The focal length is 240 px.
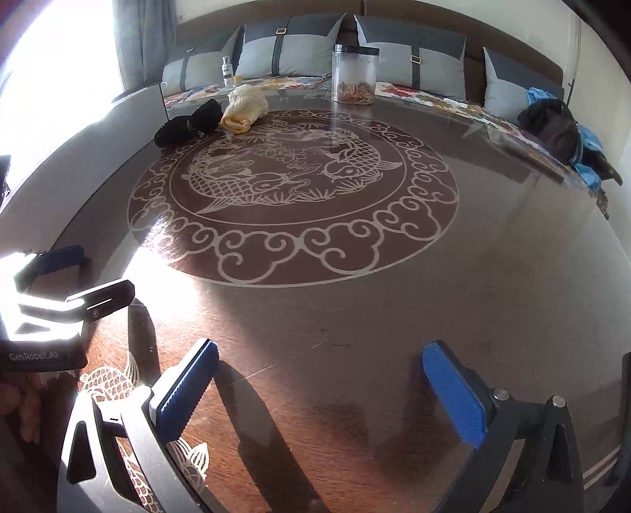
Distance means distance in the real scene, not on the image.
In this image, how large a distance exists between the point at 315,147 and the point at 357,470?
0.910ft

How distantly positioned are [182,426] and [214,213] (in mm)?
156

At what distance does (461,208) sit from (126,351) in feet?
0.909

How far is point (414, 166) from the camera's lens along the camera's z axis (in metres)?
0.224

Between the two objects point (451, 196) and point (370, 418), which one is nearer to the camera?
point (370, 418)

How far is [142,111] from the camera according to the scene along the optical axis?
0.260 meters

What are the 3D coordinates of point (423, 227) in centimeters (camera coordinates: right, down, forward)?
(7.8, -3.2, 16.9)

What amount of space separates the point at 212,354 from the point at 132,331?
0.069 m

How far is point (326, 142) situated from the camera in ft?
0.825

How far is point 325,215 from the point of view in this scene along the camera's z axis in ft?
0.571

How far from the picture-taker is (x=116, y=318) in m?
0.121

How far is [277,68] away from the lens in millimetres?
898

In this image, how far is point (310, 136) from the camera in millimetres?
263

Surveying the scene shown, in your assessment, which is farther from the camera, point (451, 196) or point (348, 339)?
point (451, 196)

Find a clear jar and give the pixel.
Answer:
(353, 74)

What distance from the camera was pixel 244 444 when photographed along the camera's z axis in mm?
87

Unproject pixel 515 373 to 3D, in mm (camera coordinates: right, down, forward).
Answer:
(117, 61, 101)

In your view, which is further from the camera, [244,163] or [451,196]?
[244,163]
